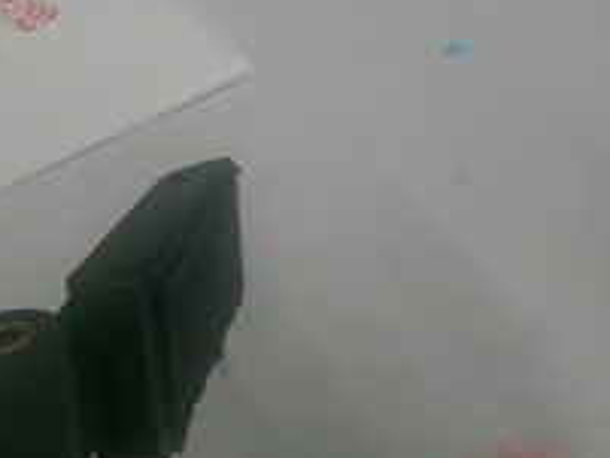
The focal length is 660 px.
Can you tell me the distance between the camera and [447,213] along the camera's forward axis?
0.189 m

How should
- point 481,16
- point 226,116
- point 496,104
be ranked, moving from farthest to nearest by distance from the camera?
1. point 481,16
2. point 496,104
3. point 226,116

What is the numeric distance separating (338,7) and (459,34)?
0.153 feet

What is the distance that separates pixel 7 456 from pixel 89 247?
10.9cm

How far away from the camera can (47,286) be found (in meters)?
0.155

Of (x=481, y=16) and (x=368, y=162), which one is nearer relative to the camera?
(x=368, y=162)

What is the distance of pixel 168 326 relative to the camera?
75 mm

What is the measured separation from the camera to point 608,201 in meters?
0.205

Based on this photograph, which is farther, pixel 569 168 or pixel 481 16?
pixel 481 16

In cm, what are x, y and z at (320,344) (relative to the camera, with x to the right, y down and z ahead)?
(0.4, 2.7, 15.9)

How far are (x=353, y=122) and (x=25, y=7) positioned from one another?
0.101 metres

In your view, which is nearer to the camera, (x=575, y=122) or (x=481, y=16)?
(x=575, y=122)

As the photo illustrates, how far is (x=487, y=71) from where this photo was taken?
229 mm

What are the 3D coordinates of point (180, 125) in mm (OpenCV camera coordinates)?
(-34, -29, 187)

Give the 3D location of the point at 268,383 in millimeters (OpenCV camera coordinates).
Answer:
(-7, 34, 152)

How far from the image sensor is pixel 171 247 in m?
0.078

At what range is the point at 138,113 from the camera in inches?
7.33

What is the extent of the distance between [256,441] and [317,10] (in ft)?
0.482

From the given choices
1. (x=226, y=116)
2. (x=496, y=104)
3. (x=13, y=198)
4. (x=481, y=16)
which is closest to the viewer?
(x=13, y=198)

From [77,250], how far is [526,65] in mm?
168

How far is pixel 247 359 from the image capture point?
15.4 centimetres

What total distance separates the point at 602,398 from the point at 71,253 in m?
0.136

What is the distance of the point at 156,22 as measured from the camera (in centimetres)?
20.7
